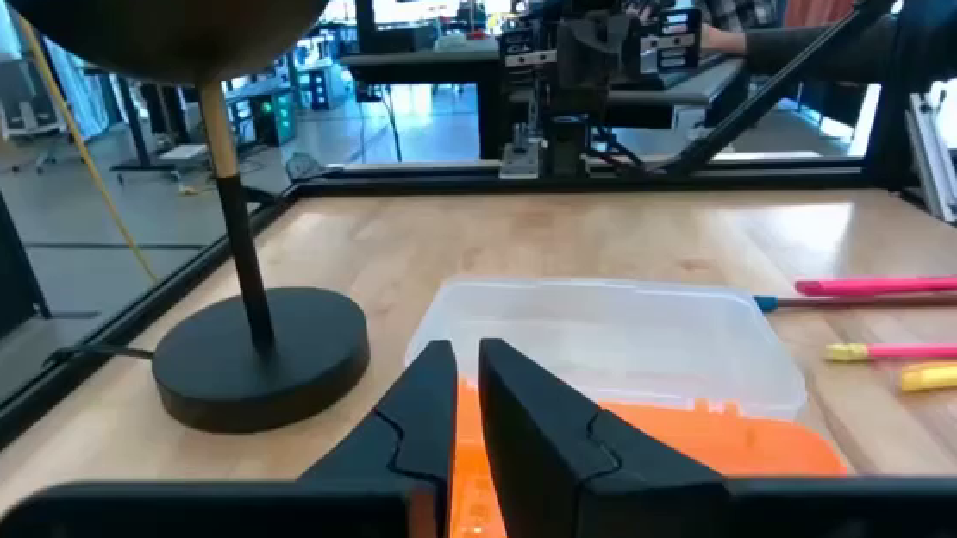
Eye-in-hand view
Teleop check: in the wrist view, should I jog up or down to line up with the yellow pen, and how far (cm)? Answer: Down by 12.3 cm.
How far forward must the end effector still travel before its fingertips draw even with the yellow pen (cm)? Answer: 19.0 cm.
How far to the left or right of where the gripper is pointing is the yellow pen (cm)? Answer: Right by 29.6 cm.
